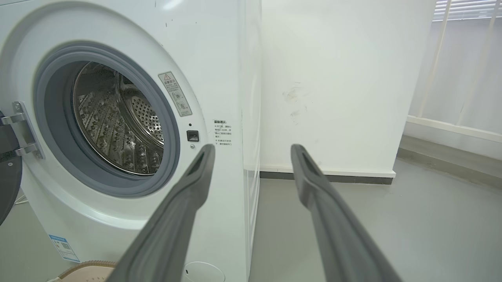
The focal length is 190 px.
Input: Hey, how wide's the printed label seen at (224, 133)?
A: 34 mm B: 19 mm C: 11 mm D: 61 mm
Output: A
Input: distance camera the small black latch socket
A: 88 mm B: 373 mm C: 181 mm D: 43 mm
Output: B
